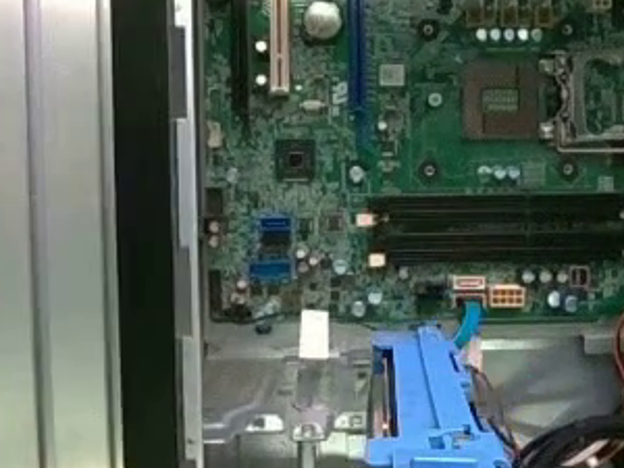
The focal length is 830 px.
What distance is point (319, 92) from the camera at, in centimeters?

43.7 centimeters

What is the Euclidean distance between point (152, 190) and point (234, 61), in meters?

0.164 meters

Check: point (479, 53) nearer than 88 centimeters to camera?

yep

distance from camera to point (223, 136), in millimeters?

439 millimeters

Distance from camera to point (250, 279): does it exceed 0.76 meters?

nope

